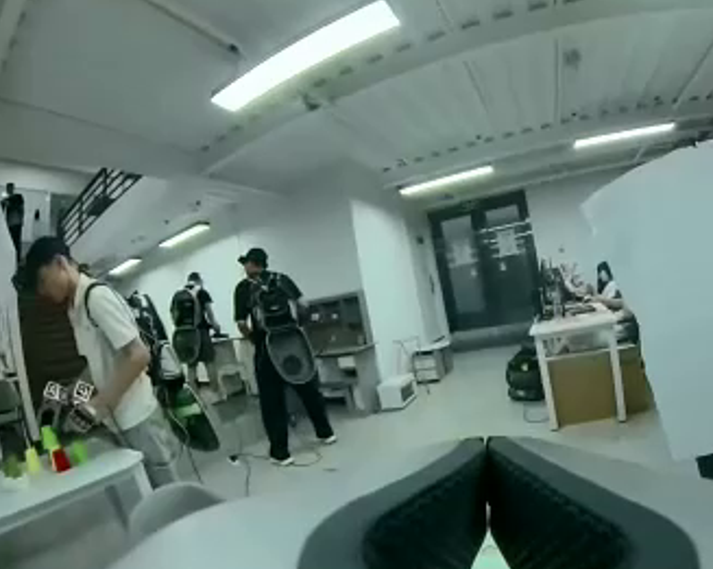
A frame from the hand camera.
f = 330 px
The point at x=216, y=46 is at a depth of 1.88 m.
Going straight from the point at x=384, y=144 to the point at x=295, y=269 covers 1.79 m.
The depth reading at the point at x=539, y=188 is 4.05 m.
